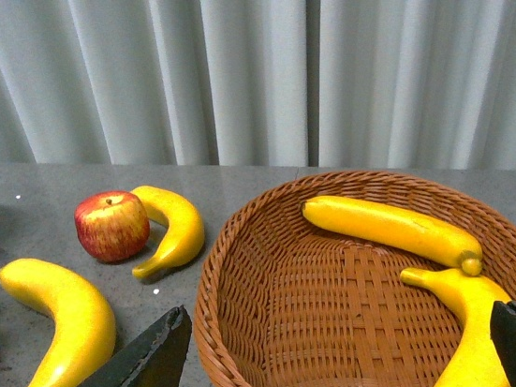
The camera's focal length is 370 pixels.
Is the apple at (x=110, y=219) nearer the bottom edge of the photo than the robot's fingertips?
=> No
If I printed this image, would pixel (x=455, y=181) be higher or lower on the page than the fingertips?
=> Higher
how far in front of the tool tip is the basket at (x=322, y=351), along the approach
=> Approx. 11.7 centimeters
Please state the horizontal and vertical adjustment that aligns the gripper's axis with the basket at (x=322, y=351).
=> Right by 0.9 centimeters; down by 14.6 centimeters
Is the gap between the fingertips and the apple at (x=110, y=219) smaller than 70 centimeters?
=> Yes
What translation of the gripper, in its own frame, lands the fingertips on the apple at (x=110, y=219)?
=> Left by 19.5 centimeters; down by 10.5 centimeters; forward by 24.5 centimeters
